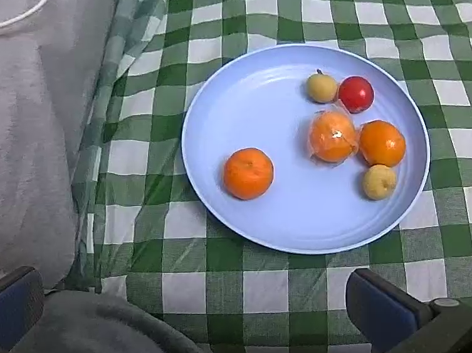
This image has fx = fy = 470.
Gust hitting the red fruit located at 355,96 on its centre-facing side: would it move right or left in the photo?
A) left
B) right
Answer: B) right
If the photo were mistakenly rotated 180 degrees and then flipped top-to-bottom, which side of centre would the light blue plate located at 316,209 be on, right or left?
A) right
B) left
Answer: B) left
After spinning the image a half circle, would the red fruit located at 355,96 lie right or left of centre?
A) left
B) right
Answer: A) left
